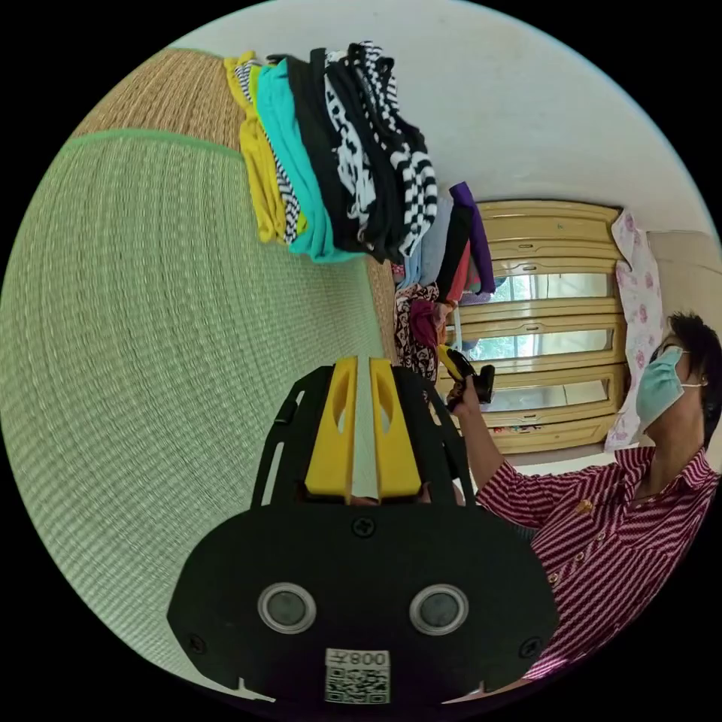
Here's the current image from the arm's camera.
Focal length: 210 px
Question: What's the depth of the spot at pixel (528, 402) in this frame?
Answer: Roughly 1.244 m.

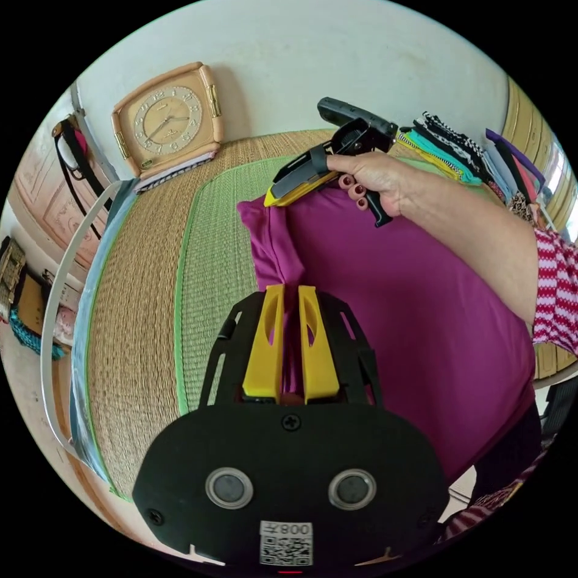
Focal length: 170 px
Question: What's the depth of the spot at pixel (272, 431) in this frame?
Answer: Roughly 0.043 m.

